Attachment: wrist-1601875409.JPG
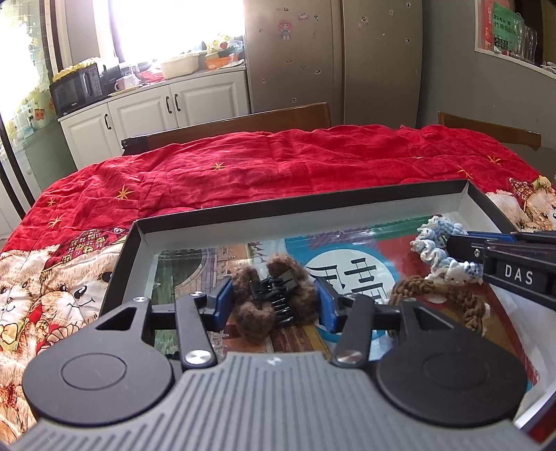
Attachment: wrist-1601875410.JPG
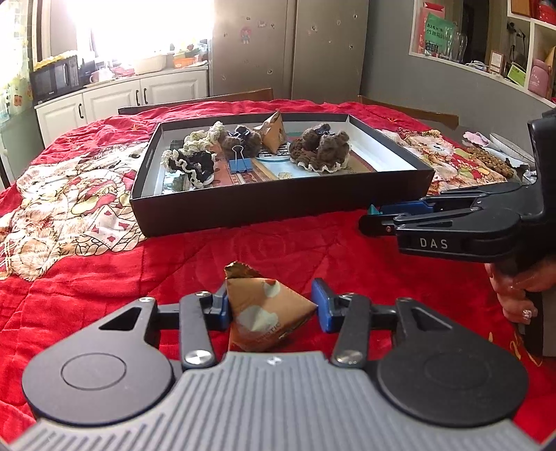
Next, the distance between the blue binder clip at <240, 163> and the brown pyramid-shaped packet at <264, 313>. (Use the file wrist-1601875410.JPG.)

The distance is about 21.0 cm.

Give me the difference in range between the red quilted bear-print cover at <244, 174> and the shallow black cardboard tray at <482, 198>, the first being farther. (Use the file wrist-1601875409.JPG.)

The red quilted bear-print cover at <244, 174> is 11.3 cm farther back.

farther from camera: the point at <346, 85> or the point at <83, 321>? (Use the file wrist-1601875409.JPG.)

It would be the point at <346, 85>.

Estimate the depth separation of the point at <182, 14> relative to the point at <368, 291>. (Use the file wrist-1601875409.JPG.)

119.2 cm more distance.

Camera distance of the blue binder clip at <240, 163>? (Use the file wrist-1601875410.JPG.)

29.7 cm, roughly.

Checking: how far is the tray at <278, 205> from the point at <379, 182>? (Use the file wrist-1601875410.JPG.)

Best guess: 10.6 cm.

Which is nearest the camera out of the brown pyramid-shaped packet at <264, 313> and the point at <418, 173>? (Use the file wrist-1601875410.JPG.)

I'd say the brown pyramid-shaped packet at <264, 313>.

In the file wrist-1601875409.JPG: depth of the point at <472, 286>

Roughly 15.3 cm.

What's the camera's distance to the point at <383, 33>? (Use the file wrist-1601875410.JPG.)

It's roughly 115.9 cm from the lens.

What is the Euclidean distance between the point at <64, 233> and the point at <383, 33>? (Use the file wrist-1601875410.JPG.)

Best guess: 173.0 cm.

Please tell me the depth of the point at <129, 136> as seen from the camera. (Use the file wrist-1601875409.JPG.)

I'd say 145.3 cm.

